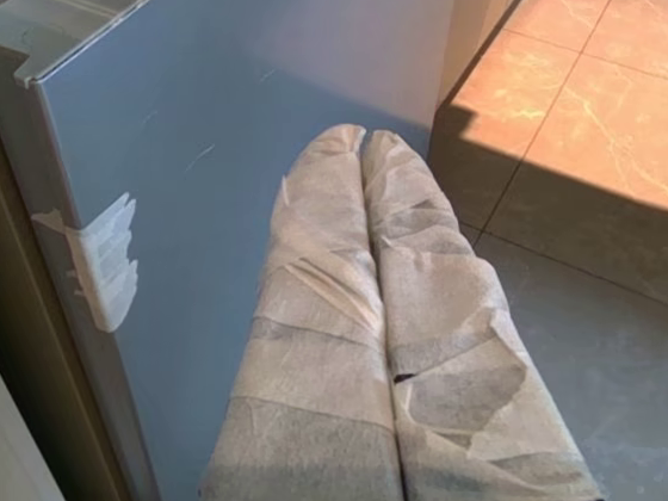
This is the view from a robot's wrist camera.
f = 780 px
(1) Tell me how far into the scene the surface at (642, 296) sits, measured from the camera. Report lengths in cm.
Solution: 129.3
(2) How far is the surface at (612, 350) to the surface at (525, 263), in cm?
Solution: 19.5
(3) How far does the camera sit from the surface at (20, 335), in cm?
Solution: 54.6
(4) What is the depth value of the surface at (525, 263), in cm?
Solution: 132.7
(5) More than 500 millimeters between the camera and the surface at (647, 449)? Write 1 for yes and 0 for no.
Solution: 1
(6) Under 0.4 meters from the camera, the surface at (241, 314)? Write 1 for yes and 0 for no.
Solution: 0
